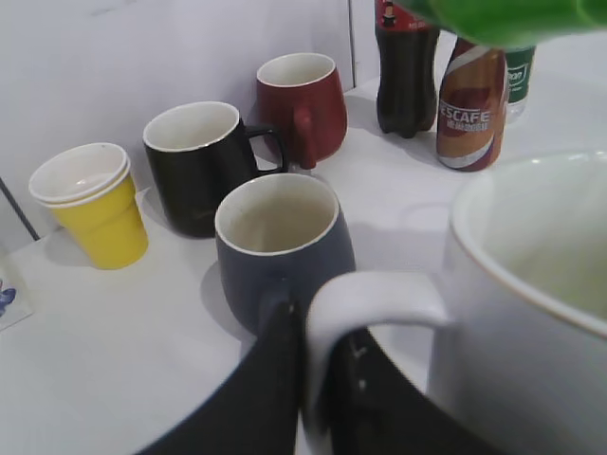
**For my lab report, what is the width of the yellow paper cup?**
6.2 centimetres

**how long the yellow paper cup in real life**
10.0 centimetres

